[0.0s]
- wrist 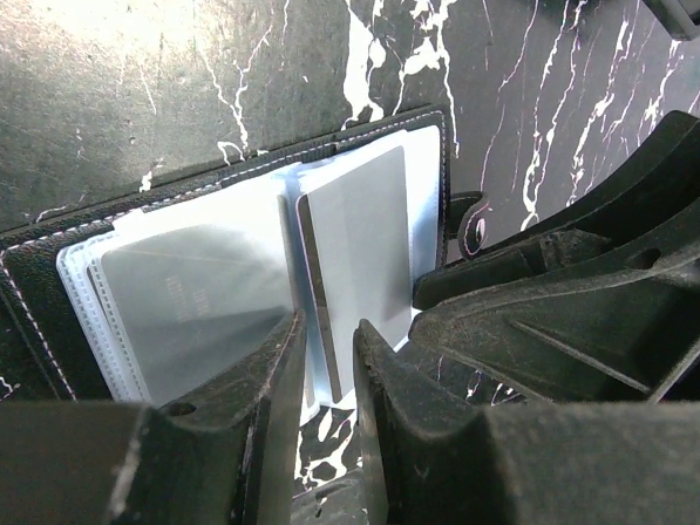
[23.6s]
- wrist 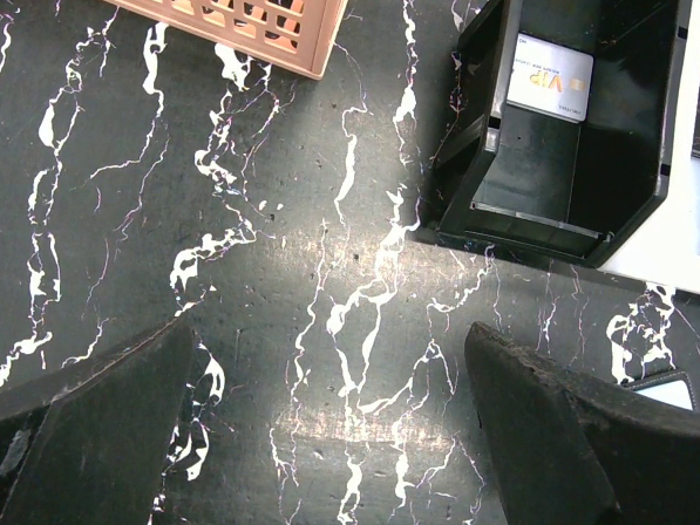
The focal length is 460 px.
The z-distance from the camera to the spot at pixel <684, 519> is 2.4 inches.
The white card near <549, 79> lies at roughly 13.8 inches from the camera.
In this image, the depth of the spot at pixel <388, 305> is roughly 12.6 inches.
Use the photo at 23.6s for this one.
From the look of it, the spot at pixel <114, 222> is 11.5 inches from the camera.
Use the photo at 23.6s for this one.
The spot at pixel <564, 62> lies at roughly 14.0 inches from the camera.
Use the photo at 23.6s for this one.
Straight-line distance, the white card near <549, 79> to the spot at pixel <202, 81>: 10.0 inches.
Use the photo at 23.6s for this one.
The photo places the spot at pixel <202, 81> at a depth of 12.2 inches.
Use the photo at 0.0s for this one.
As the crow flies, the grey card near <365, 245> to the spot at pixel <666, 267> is 3.6 inches.
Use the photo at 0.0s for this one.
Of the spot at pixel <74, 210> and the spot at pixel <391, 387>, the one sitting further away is the spot at pixel <74, 210>.
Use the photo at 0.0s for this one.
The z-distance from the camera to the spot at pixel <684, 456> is 1.3 inches.
